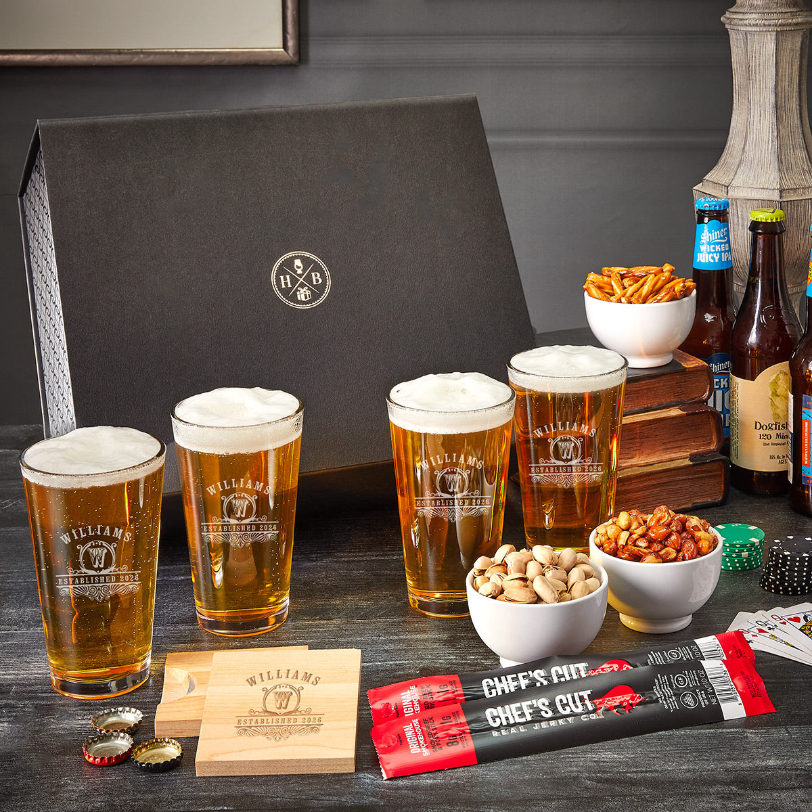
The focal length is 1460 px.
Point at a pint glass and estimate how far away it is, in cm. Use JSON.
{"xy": [96, 553], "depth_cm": 90.1}
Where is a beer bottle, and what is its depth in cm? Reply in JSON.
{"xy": [762, 365], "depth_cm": 117.7}
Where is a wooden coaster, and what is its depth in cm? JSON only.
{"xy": [279, 712], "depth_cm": 87.9}
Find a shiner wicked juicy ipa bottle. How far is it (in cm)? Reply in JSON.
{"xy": [714, 302], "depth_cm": 122.5}
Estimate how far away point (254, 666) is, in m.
0.91
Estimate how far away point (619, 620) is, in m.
1.00
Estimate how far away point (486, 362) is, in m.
1.18
